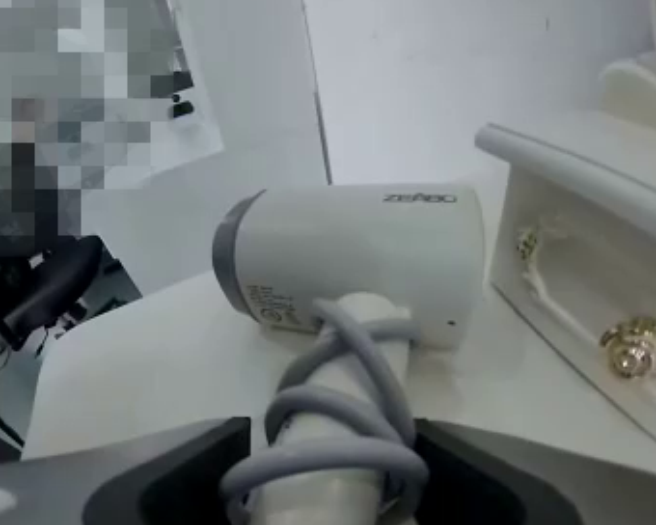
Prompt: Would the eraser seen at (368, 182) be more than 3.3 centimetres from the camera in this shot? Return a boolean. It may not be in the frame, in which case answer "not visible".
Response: not visible

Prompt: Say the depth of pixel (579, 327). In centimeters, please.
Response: 9.8

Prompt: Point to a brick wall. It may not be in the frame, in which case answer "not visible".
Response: not visible

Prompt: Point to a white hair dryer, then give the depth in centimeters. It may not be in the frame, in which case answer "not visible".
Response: (355, 263), 11.0 centimetres

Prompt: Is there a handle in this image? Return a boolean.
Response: true

